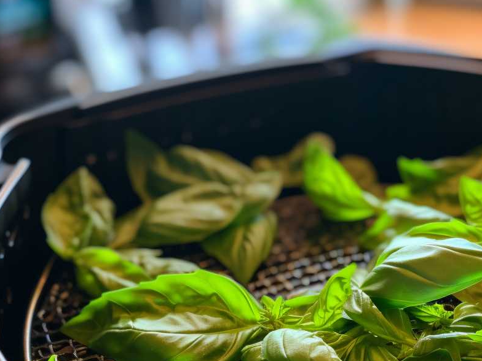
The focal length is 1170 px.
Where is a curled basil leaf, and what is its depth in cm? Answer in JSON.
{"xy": [171, 324], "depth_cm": 40.0}
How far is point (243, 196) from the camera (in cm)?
48.4
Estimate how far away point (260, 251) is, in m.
0.472
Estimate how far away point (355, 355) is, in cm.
38.5
